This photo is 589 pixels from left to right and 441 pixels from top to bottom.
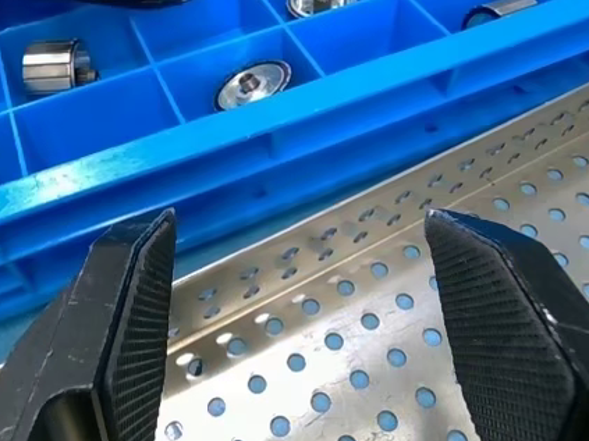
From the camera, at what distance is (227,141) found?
0.515 ft

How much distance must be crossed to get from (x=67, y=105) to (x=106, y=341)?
0.513 ft

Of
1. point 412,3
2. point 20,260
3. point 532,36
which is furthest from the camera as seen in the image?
point 412,3

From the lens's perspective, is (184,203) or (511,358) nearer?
(511,358)

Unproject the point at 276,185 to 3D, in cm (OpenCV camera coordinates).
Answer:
(-0.6, -1.2, 19.4)

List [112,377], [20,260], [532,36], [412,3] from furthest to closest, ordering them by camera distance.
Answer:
[412,3], [532,36], [20,260], [112,377]

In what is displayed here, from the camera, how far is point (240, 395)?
6.85 inches

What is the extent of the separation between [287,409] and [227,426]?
19mm

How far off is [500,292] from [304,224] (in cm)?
9.3

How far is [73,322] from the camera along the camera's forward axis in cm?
6.6

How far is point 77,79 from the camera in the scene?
0.21 meters

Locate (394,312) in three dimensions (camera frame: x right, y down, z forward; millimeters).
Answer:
(34, 31, 193)

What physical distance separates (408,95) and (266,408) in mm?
112

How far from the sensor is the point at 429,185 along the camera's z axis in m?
0.20

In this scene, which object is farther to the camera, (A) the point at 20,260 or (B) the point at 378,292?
(B) the point at 378,292

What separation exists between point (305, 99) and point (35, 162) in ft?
0.34

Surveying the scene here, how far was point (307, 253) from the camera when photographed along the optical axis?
18.3cm

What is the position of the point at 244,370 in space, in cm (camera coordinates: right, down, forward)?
(-1.6, 4.8, 17.8)

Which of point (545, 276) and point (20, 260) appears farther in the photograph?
point (20, 260)

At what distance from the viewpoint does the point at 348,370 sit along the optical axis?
18.1cm

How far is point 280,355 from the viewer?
0.597ft

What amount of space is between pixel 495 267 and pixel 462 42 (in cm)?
12.7

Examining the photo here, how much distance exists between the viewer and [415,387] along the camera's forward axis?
0.18 m
